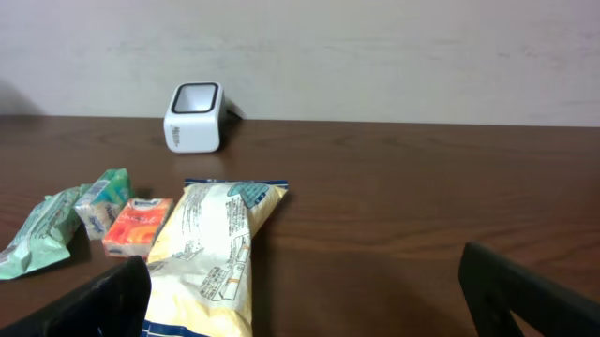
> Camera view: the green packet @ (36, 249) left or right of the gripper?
Left, as far as I can tell.
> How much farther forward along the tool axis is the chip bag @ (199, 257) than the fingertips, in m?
Around 0.135 meters to go.
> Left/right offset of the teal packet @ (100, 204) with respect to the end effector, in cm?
I'd say 21.2 centimeters left.
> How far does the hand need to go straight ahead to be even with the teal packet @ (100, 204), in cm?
Estimated 20.4 centimeters.
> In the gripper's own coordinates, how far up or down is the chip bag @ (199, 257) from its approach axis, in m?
The gripper's vertical error to the chip bag @ (199, 257), expressed in its own frame, is 0.111 meters down.
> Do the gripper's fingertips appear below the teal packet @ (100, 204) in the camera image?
Yes.
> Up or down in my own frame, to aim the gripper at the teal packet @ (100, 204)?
For pointing at the teal packet @ (100, 204), the required vertical shift in the gripper's frame is down.
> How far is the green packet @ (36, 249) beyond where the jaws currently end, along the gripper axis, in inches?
6.2 inches ahead.
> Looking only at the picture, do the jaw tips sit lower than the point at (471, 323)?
No.
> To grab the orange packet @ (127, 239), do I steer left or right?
From what I can see, left.
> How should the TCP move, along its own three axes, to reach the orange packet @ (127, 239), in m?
Go 0.171 meters left, 0.120 meters down and 0.172 meters forward.
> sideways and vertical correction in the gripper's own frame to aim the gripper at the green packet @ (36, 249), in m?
To center the green packet @ (36, 249) on the tool axis, the gripper moves 0.254 meters left and 0.122 meters down.
